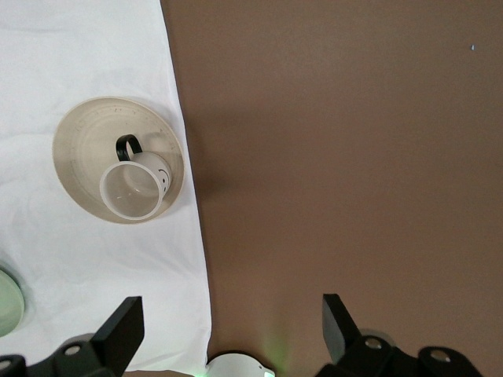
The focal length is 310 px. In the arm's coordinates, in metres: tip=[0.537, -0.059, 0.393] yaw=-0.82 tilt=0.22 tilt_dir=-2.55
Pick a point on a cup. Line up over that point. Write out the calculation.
Cup: at (135, 184)
Where the gripper would land: (252, 150)
Gap right in the image: about -0.210 m
Gap up in the image: about -0.056 m
Image right, in the arm's axes = (cos(yaw), sin(yaw)) = (cos(-0.82), sin(-0.82)) = (0.682, -0.731)
Image up, in the arm's axes = (-sin(yaw), cos(yaw)) = (0.731, 0.682)
Move = gap right * image right + gap up * image up = -0.210 * (0.682, -0.731) + (-0.056) * (0.731, 0.682) = (-0.184, 0.115) m
New position = tip + move = (0.537, -0.059) + (-0.184, 0.115) = (0.353, 0.056) m
Distance to move = sqrt((-0.184)^2 + 0.115^2) = 0.217 m
Lined up to begin with (within 0.02 m)? 0.217 >= 0.02, so no
